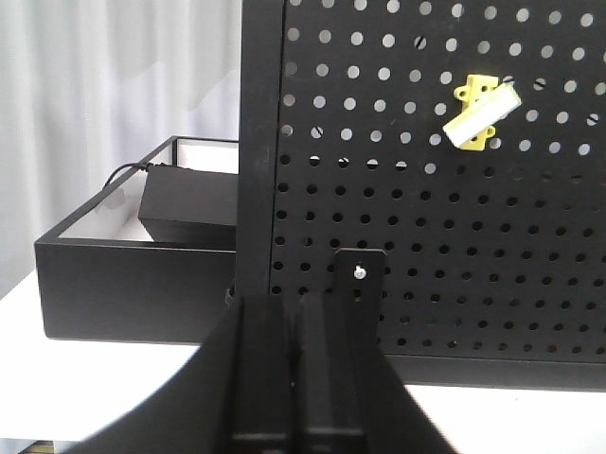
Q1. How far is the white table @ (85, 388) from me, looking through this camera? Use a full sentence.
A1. Along the camera's viewing axis, the white table @ (85, 388) is 0.286 meters out.

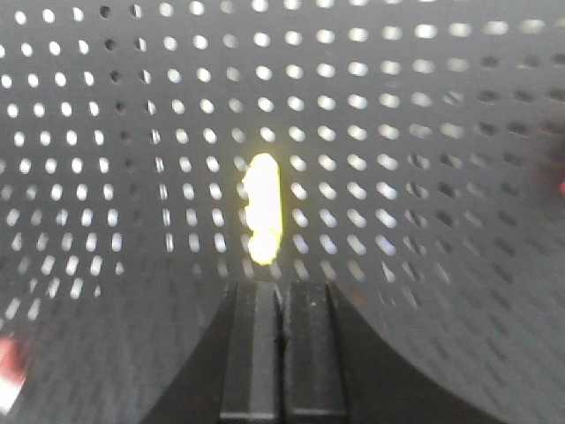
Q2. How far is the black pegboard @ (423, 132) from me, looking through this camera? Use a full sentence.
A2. Along the camera's viewing axis, the black pegboard @ (423, 132) is 0.221 meters out.

